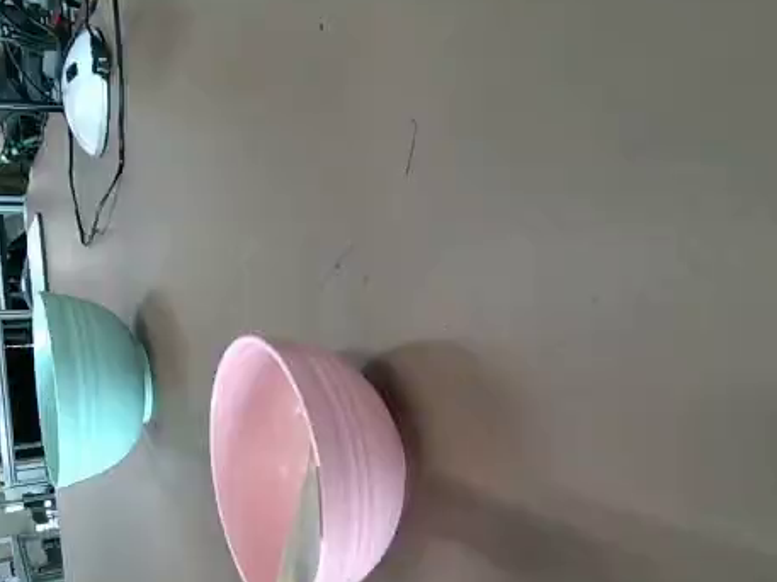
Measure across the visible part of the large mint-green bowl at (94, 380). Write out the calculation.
True size ≈ 16.7 cm
Opposite edges: (87, 301), (101, 472)
Size in the image = √((101 − 87)² + (472 − 301)²) = 172 px
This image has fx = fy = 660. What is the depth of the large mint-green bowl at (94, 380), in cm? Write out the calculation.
Depth = focal length × true size / size in the image = 660 × 16.7 / 172 = 64.1 cm
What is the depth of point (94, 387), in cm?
59.4
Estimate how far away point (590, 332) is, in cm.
19.1
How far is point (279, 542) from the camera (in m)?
0.315
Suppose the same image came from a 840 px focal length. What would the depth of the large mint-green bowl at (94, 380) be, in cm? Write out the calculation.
Depth = focal length × true size / size in the image = 840 × 16.7 / 172 = 81.6 cm
